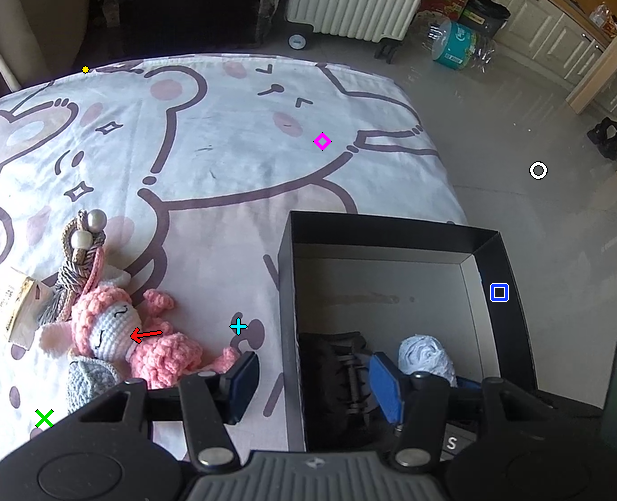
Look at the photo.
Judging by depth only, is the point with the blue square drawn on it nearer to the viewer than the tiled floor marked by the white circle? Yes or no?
Yes
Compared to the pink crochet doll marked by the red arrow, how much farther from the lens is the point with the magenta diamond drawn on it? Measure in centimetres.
Approx. 17.8 cm
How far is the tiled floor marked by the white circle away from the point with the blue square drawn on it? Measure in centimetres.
Approx. 79.7 cm
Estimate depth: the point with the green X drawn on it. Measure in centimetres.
Approx. 18.2 cm
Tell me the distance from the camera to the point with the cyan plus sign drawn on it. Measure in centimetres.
Approx. 25.5 cm
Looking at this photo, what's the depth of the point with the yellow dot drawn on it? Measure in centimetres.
Approx. 61.4 cm
